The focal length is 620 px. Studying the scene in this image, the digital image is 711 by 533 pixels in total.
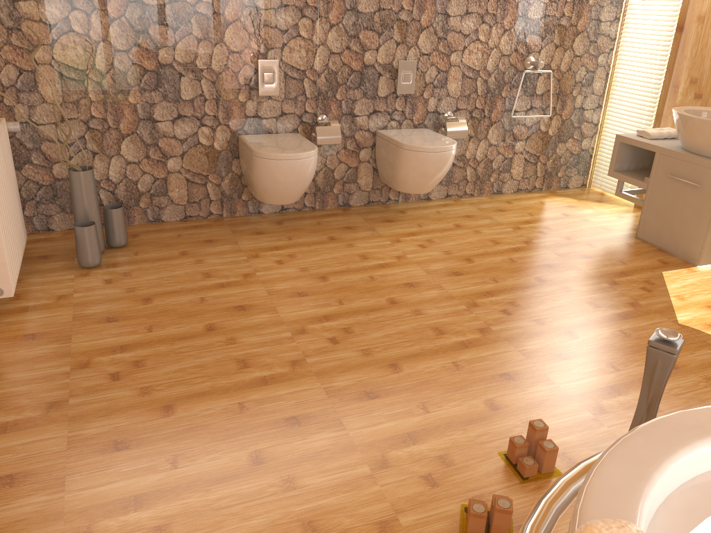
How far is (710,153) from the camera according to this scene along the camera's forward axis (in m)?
3.30

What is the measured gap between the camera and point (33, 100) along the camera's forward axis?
3.15 m

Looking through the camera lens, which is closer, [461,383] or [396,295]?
[461,383]

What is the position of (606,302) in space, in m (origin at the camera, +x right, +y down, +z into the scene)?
(1.20, 0.17, 2.93)

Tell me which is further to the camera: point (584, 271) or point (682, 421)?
point (584, 271)

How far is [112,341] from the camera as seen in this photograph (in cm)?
242

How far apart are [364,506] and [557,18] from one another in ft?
11.7

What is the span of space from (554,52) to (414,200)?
138 centimetres

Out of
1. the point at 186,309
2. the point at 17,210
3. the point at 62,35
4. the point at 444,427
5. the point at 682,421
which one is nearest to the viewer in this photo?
the point at 682,421

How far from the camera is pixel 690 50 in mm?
3846

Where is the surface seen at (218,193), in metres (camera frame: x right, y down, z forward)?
(-0.82, -0.44, 3.70)

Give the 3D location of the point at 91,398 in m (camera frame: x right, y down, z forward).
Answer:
(-0.89, 0.45, 2.08)

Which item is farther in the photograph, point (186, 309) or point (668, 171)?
point (668, 171)

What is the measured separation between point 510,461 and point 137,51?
108 inches

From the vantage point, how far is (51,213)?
3.40m

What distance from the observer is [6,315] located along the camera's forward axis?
2577 millimetres

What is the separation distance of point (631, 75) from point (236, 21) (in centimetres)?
276

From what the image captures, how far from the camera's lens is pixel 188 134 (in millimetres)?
3506

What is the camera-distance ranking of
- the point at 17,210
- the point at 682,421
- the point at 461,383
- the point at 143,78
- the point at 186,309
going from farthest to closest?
the point at 143,78 → the point at 17,210 → the point at 186,309 → the point at 461,383 → the point at 682,421

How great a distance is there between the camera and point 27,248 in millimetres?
3227

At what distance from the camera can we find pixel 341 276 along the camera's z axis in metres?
3.08

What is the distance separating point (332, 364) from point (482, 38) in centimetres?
260

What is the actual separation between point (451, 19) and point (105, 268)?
252cm
